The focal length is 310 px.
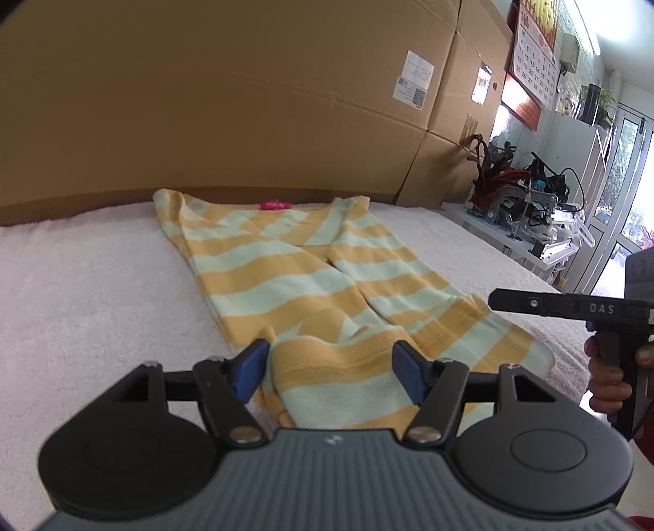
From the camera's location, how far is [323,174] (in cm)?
44.2

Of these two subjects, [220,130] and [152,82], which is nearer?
[152,82]

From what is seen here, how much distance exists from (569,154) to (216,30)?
4.032ft

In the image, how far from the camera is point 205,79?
0.852ft

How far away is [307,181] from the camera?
1.426 feet

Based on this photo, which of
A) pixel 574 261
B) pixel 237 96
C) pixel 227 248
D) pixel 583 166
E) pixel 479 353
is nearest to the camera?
pixel 479 353

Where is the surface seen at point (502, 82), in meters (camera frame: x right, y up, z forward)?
(0.434, 0.496, 0.592)

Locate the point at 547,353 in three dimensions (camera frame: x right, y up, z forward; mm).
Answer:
(182, -70, 211)

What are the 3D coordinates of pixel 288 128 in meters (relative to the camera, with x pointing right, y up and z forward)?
(-0.062, 0.185, 0.360)

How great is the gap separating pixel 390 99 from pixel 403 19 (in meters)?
0.140

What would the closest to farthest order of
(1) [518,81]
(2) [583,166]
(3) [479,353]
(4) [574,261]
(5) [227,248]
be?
(3) [479,353]
(5) [227,248]
(1) [518,81]
(2) [583,166]
(4) [574,261]

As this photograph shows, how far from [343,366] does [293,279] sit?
100 millimetres

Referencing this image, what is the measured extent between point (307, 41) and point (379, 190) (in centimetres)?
29.6

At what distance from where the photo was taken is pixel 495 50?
1.653 feet

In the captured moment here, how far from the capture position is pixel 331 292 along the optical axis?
0.780 feet

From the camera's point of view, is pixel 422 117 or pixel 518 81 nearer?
pixel 422 117

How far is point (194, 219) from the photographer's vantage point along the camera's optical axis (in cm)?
28.9

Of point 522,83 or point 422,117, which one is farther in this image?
point 522,83

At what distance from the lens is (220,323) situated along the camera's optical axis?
0.187 meters

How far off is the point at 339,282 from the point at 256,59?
269 mm

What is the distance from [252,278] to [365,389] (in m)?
0.124

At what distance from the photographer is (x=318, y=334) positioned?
186mm

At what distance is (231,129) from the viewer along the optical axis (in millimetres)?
318
